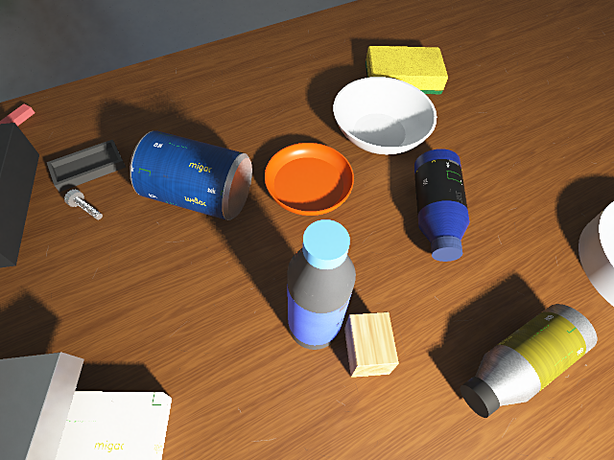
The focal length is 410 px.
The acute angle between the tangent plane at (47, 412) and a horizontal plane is 67 deg.
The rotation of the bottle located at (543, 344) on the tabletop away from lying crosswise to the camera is 32 deg.
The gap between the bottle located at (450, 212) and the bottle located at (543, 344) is 8.4 cm.
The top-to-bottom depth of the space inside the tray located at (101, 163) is 0.8 cm.
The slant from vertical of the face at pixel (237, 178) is 2 deg.
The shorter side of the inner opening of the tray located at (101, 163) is 3.2 cm.
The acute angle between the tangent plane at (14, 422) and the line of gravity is 68 deg.
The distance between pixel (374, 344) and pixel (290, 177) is 22.6 cm.
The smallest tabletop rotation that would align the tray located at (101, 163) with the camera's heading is 56 deg.
